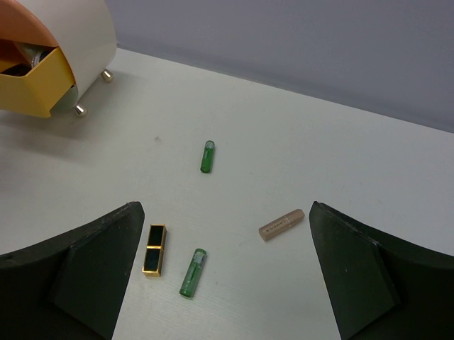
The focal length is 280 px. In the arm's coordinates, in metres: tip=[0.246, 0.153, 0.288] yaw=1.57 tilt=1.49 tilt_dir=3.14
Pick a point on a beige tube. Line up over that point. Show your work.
Beige tube: at (294, 217)
Going straight down, the gripper lands at: (221, 309)
Gap right in the image ≈ 0.116 m
Gap up in the image ≈ 0.136 m
Image right, in the arm's axes = (cos(yaw), sin(yaw)) = (cos(1.57), sin(1.57)) = (0.001, 1.000)
Image up, in the arm's axes = (-sin(yaw), cos(yaw)) = (-1.000, 0.001)
Move = gap right × image right + gap up × image up = 0.116 × (0.001, 1.000) + 0.136 × (-1.000, 0.001) = (-0.136, 0.116) m
Goal = tip + move = (0.246, 0.153) + (-0.136, 0.116) = (0.110, 0.269) m
Distance to move = √((-0.136)² + 0.116²) = 0.179 m
Lined up to begin with (within 0.02 m)? 0.179 ≥ 0.02, so no
